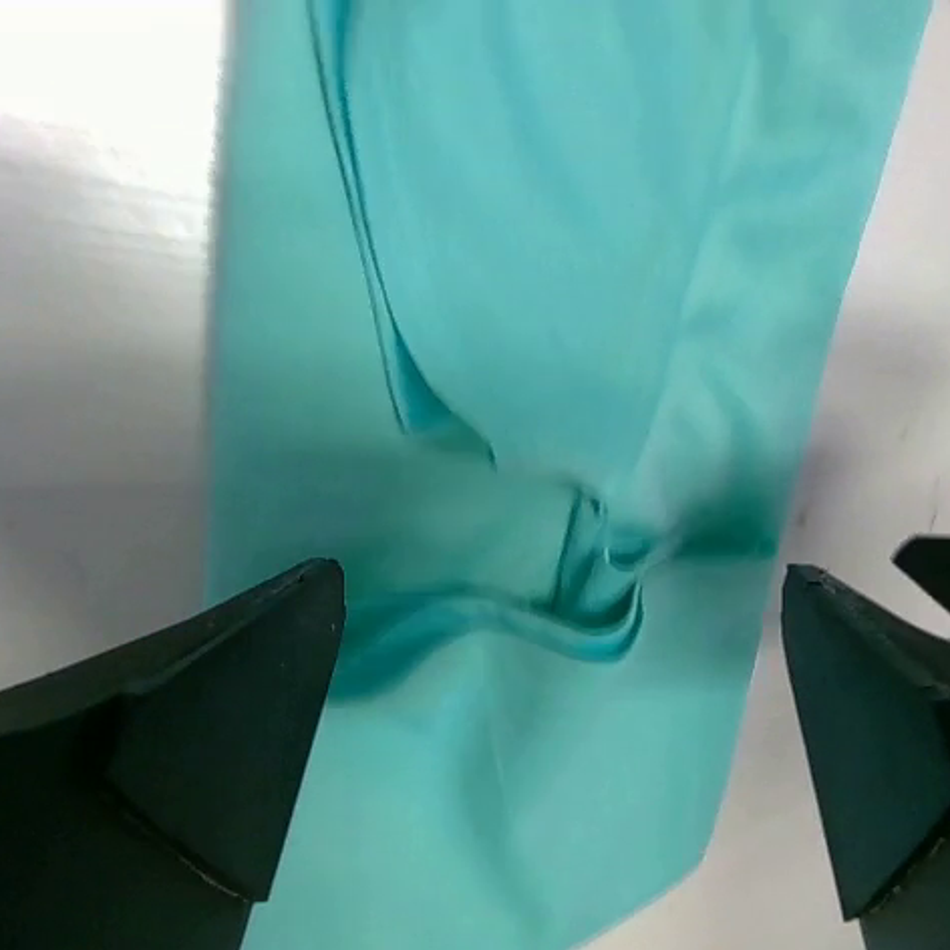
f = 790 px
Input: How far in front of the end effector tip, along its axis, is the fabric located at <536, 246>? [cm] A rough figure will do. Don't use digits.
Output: Twelve centimetres.
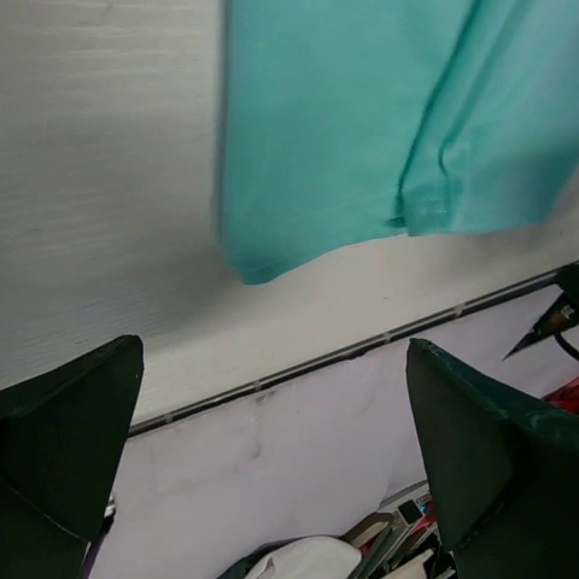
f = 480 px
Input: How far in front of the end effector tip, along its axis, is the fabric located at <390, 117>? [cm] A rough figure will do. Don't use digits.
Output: Nine centimetres.
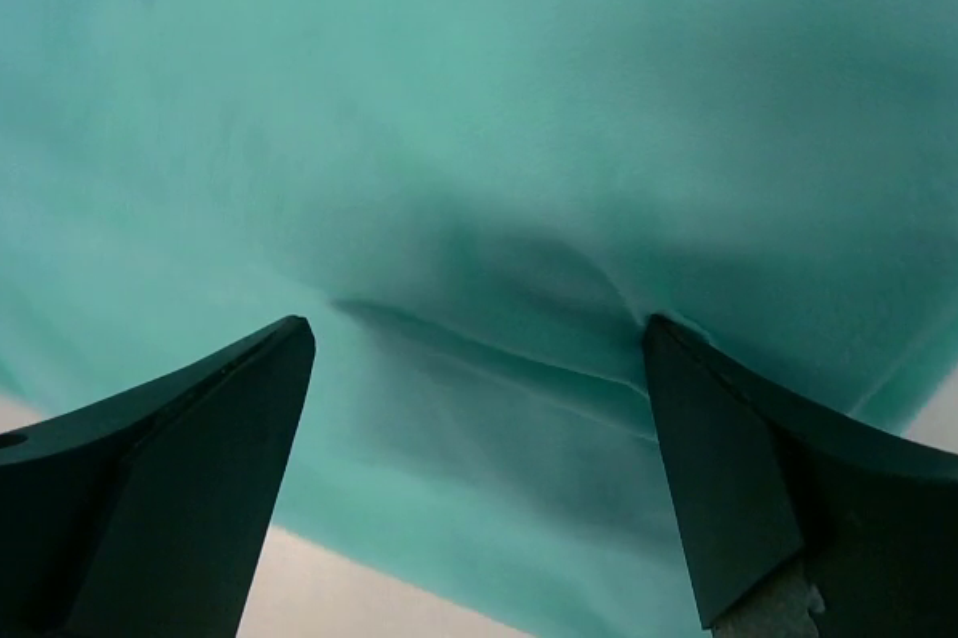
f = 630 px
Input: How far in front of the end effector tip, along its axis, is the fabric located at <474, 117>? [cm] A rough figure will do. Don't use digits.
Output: Three centimetres.
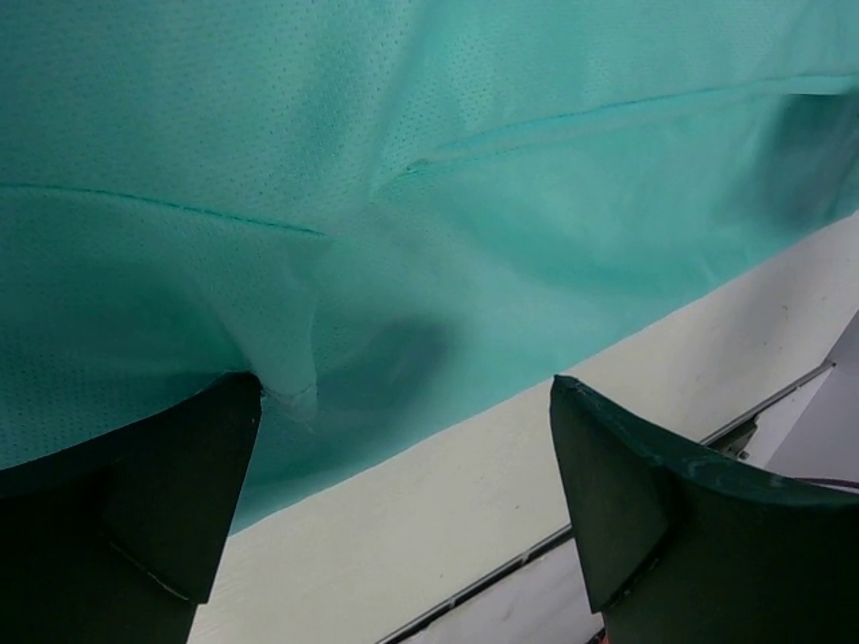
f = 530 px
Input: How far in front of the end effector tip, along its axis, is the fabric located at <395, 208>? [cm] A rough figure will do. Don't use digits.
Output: Four centimetres.
